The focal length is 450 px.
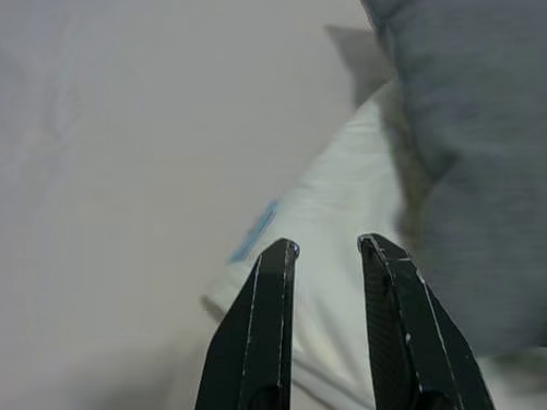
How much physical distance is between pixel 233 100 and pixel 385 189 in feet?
0.80

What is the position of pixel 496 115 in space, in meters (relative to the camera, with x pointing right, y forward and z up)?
(0.153, 0.300, 0.062)

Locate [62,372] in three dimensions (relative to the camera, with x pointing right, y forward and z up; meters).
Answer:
(-0.158, 0.345, -0.126)

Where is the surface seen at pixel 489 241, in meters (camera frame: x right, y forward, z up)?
(0.126, 0.255, -0.021)

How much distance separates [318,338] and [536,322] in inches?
5.23

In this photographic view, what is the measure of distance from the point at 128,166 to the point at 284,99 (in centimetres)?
19.1

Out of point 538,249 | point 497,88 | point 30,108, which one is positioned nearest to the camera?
point 538,249

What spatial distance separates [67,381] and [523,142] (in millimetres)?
363

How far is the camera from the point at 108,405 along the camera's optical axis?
1.078 feet

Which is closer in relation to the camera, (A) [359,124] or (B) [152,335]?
(B) [152,335]

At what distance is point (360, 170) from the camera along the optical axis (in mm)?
372

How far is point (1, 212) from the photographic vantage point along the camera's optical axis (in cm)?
44.0

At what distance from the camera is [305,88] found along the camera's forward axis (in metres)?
0.54

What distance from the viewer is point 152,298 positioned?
37.4 centimetres

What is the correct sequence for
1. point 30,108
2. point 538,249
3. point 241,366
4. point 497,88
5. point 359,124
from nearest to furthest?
1. point 241,366
2. point 538,249
3. point 497,88
4. point 359,124
5. point 30,108

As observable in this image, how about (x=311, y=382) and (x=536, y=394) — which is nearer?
(x=536, y=394)

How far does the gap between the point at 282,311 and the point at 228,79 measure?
508 millimetres

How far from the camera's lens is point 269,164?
458 millimetres

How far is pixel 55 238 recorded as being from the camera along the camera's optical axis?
0.42 meters

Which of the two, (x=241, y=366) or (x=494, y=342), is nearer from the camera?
(x=241, y=366)

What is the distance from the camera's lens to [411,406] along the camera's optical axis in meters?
0.07

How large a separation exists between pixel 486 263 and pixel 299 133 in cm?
27.6

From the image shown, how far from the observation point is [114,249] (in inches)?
15.93
